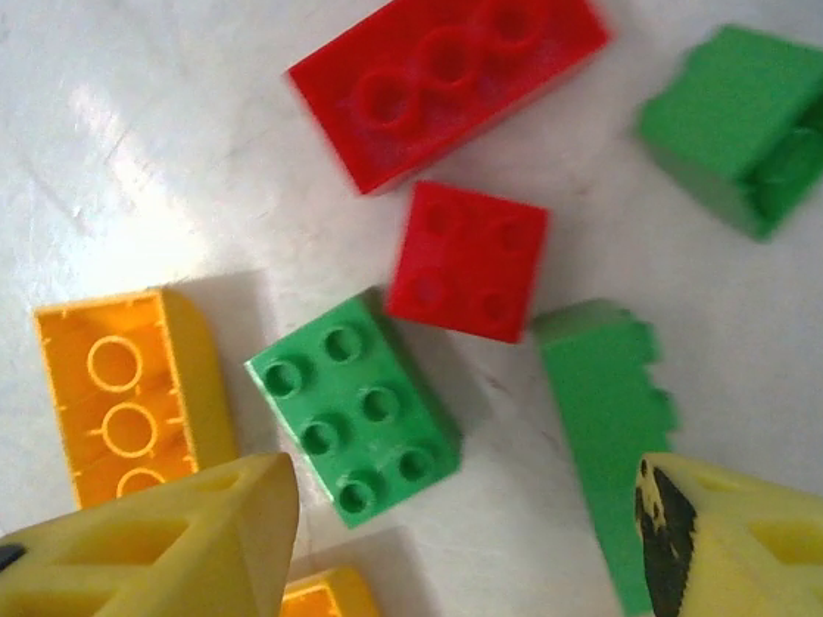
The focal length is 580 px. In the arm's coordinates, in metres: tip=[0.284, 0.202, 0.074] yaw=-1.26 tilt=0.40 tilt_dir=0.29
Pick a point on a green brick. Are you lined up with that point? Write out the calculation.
Green brick: at (342, 382)
Spot straight below the gripper: (464, 388)
Gap right in the image ≈ -0.028 m
Gap up in the image ≈ 0.007 m
Image right, in the arm's axes = (cos(yaw), sin(yaw)) = (cos(-1.26), sin(-1.26)) = (0.306, -0.952)
Image up, in the arm's axes = (-sin(yaw), cos(yaw)) = (0.952, 0.306)
Move = gap right × image right + gap up × image up = -0.028 × (0.306, -0.952) + 0.007 × (0.952, 0.306) = (-0.002, 0.029) m
New position = tip + move = (0.284, 0.202) + (-0.002, 0.029) = (0.282, 0.231) m
Length of the move = √((-0.002)² + 0.029²) = 0.029 m
Lined up (within 0.02 m)? 0.029 ≥ 0.02, so no
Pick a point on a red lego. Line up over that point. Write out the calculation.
Red lego: at (446, 58)
Spot straight below the gripper: (464, 388)
Gap right in the image ≈ -0.003 m
Gap up in the image ≈ 0.080 m
Image right, in the arm's axes = (cos(yaw), sin(yaw)) = (cos(-1.26), sin(-1.26)) = (0.306, -0.952)
Image up, in the arm's axes = (-sin(yaw), cos(yaw)) = (0.952, 0.306)
Move = gap right × image right + gap up × image up = -0.003 × (0.306, -0.952) + 0.080 × (0.952, 0.306) = (0.075, 0.027) m
New position = tip + move = (0.284, 0.202) + (0.075, 0.027) = (0.359, 0.229) m
Length of the move = √(0.075² + 0.027²) = 0.080 m
Lined up before the move (within 0.02 m)? 0.080 ≥ 0.02, so no
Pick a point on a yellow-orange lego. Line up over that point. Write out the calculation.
Yellow-orange lego: at (133, 368)
Spot straight below the gripper: (464, 388)
Gap right in the image ≈ -0.081 m
Gap up in the image ≈ 0.009 m
Image right, in the arm's axes = (cos(yaw), sin(yaw)) = (cos(-1.26), sin(-1.26)) = (0.306, -0.952)
Image up, in the arm's axes = (-sin(yaw), cos(yaw)) = (0.952, 0.306)
Move = gap right × image right + gap up × image up = -0.081 × (0.306, -0.952) + 0.009 × (0.952, 0.306) = (-0.016, 0.080) m
New position = tip + move = (0.284, 0.202) + (-0.016, 0.080) = (0.268, 0.282) m
Length of the move = √((-0.016)² + 0.080²) = 0.082 m
Lined up before the move (within 0.02 m)? 0.082 ≥ 0.02, so no
